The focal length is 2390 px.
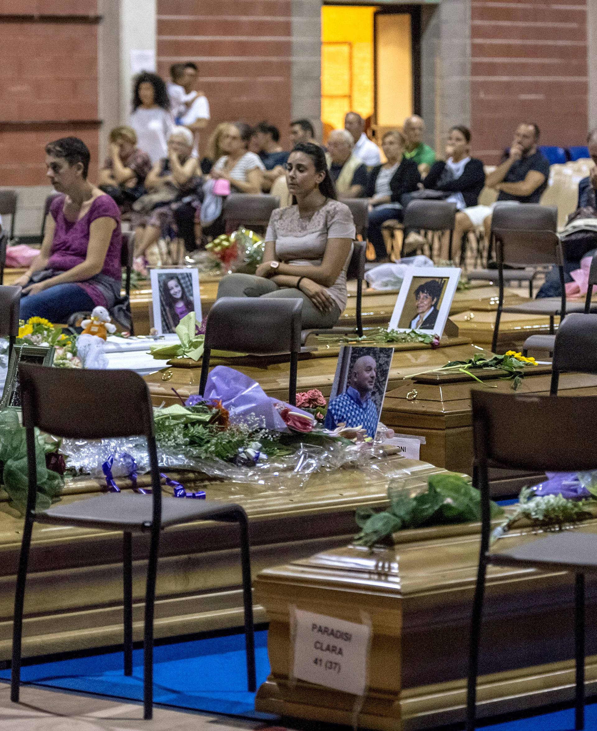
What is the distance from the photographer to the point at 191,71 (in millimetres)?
20366

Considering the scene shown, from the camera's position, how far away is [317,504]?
20.2ft

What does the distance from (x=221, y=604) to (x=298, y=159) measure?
353cm

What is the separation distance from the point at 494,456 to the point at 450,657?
549 mm

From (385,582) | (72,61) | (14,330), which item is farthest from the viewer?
(72,61)

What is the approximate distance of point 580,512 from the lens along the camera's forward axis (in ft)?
17.7

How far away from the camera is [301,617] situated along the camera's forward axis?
15.8ft

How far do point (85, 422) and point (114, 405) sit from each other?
0.28ft

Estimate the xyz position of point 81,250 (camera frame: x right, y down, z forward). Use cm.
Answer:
(-94, -50, 1039)

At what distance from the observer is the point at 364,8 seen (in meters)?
24.8

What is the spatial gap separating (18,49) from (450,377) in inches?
504

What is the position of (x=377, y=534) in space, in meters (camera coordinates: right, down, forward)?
(0.17, 0.36, 5.05)

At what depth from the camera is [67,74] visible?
20940 millimetres

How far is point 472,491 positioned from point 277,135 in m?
14.0

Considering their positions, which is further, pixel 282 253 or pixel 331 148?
pixel 331 148

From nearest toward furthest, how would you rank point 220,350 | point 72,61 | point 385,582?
point 385,582
point 220,350
point 72,61

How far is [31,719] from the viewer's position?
479 centimetres

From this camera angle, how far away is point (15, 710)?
192 inches

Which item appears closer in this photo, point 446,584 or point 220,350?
point 446,584

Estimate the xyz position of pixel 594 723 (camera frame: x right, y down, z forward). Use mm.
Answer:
(584, 704, 4713)

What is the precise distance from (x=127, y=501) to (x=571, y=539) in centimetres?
104

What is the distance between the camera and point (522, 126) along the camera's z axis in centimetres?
1610

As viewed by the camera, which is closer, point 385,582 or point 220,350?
point 385,582
